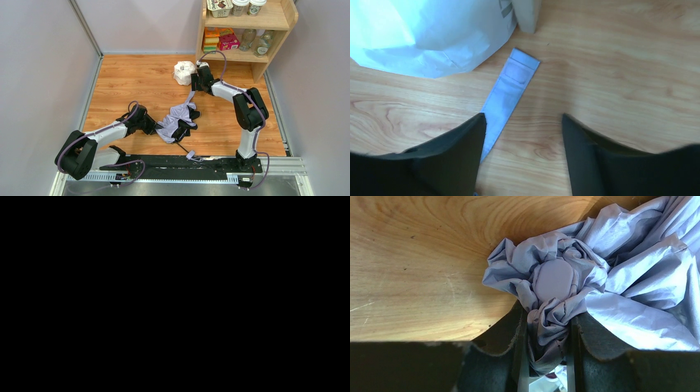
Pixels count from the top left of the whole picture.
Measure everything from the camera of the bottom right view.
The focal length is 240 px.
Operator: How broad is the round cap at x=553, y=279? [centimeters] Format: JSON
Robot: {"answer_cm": 1.6}
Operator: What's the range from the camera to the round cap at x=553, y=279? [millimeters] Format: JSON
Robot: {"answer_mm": 113}
